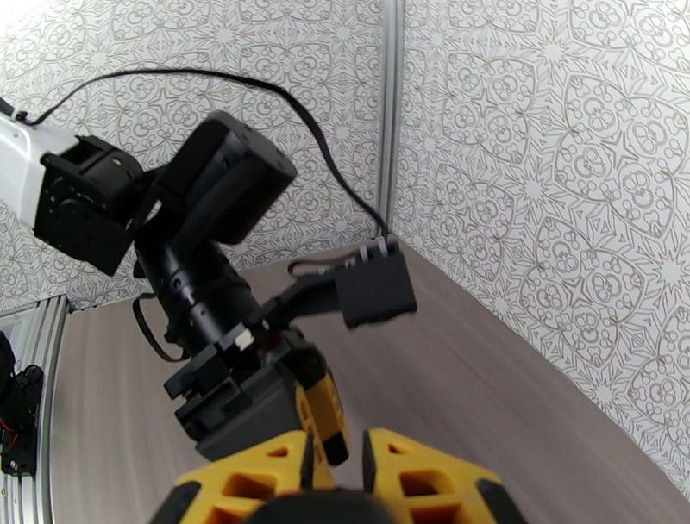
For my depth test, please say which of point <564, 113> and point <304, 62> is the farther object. Point <304, 62> is further away.
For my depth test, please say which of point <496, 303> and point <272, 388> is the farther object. Point <496, 303> is further away.
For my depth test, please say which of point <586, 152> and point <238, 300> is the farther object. Point <586, 152> is further away.
